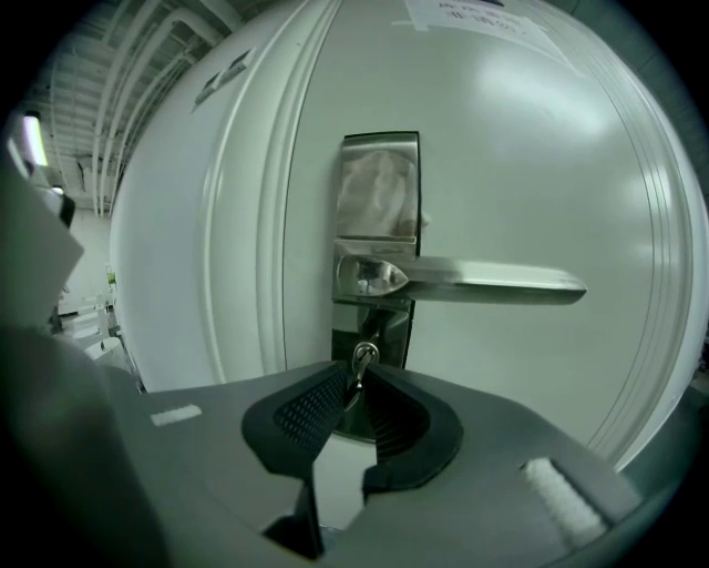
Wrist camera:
Operator: Which is the far one, the key at pixel (x=362, y=358) or pixel (x=287, y=385)?
Robot: The key at pixel (x=362, y=358).
Operator: The lever handle at pixel (x=487, y=280) — depth?
Robot: 10.8 centimetres.
Operator: How far into the scene is pixel (x=320, y=406), counting from the camera?
Robot: 7.5 centimetres.
Operator: what depth is the lock at pixel (x=374, y=325) at
Robot: 13.2 centimetres.
Operator: Estimate depth: pixel (x=440, y=322).
Robot: 13.2 centimetres.
